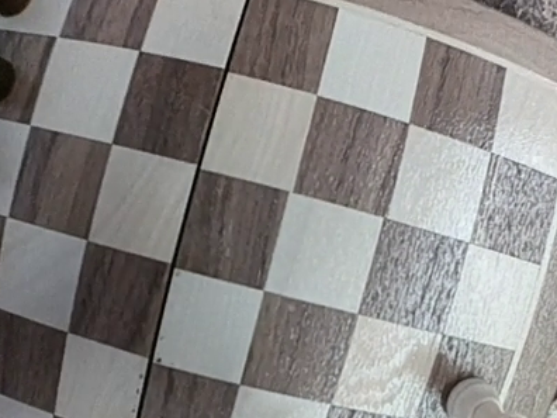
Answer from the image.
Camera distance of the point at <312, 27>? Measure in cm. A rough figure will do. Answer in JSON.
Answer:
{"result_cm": 14}
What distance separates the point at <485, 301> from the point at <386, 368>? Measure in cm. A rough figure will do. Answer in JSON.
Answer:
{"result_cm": 4}
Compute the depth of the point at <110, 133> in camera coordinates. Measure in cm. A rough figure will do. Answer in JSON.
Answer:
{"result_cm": 14}
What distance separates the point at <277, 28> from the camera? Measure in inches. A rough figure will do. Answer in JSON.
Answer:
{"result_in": 6}
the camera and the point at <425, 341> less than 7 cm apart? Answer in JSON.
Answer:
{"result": false}
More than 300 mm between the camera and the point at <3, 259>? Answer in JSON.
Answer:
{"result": false}
